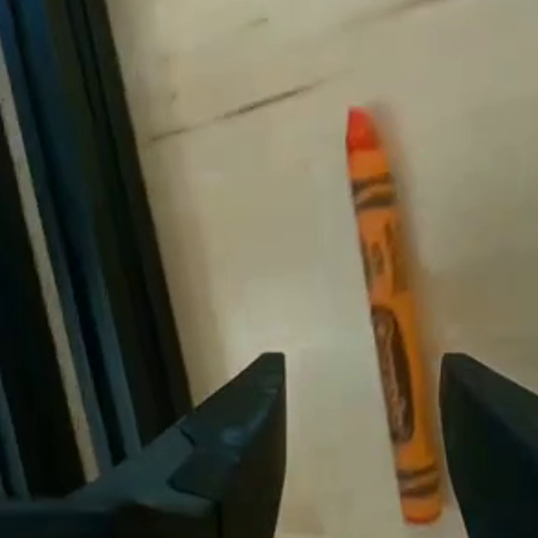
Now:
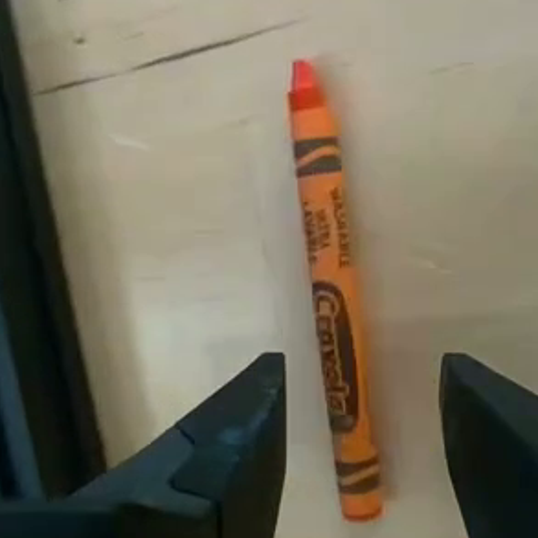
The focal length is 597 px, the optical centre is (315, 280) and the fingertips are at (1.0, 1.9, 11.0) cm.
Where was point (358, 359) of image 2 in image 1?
[414, 377]
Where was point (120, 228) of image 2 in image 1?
[211, 259]
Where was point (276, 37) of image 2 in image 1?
[334, 87]
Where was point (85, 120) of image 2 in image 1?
[180, 165]
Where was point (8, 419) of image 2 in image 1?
[123, 426]
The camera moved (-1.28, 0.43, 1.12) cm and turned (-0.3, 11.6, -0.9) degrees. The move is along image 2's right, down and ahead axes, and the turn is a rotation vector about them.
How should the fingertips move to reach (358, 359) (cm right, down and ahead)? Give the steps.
In image 1: (414, 377)
Lens distortion: small
With the camera's turn undone = (414, 377) rotated by (0.3, -11.6, 0.9) degrees = (291, 373)
Disparity in x = 291 - 358 = -67 px
Pixels from centre = 291 - 315 = -24 px
Depth = (focal length × move right - pixels from centre × move ahead) / disparity = (597 × (-1.28) - (-24) × 1.12) / (-67) = (-764.16 - (-26.88)) / (-67) = -737.28 / (-67) = 11.0 cm
Right of the camera = (x - centre x) × depth / focal length = (358 - 315) × 11.0 / 597 = 0.8 cm
Down from the camera = (y - centre y) × depth / focal length = (359 - 280) × 11.0 / 597 = 1.5 cm
Offset = (right, down, depth) - fingertips = (0.8, 1.5, 11.0) - (1.0, 1.9, 11.0) = (-0.2, -0.4, 0.0) cm
Would the fingertips close on that exact spot? yes
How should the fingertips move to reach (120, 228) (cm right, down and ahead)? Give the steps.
In image 1: (211, 259)
Lens distortion: small
With the camera's turn undone = (211, 259) rotated by (0.3, -11.6, 0.9) degrees = (80, 252)
Disparity in x = 80 - 120 = -40 px
Pixels from centre = 80 - 315 = -235 px
Depth = (focal length × move right - pixels from centre × move ahead) / disparity = (597 × (-1.28) - (-235) × 1.12) / (-40) = (-764.16 - (-263.2)) / (-40) = -500.96 / (-40) = 12.5 cm
Right of the camera = (x - centre x) × depth / focal length = (120 - 315) × 12.5 / 597 = -4.1 cm
Down from the camera = (y - centre y) × depth / focal length = (228 - 280) × 12.5 / 597 = -1.1 cm
Offset = (right, down, depth) - fingertips = (-4.1, -1.1, 12.5) - (1.0, 1.9, 11.0) = (-5.1, -3.0, 1.5) cm
Would the fingertips close on that exact spot? no
